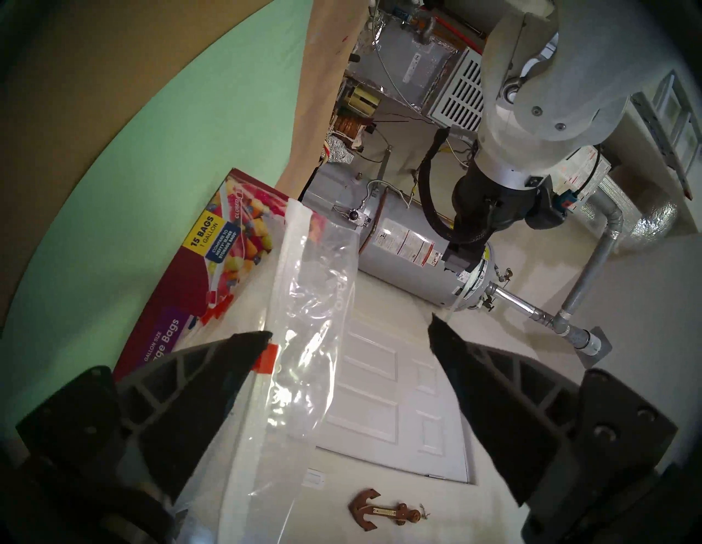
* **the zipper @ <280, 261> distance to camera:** 16.8 centimetres
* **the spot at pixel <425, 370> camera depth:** 167.5 centimetres
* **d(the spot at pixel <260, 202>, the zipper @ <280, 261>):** 4.5 centimetres
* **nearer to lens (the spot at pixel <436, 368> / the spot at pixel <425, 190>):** the spot at pixel <425, 190>
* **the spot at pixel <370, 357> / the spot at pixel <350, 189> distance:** 104.2 centimetres
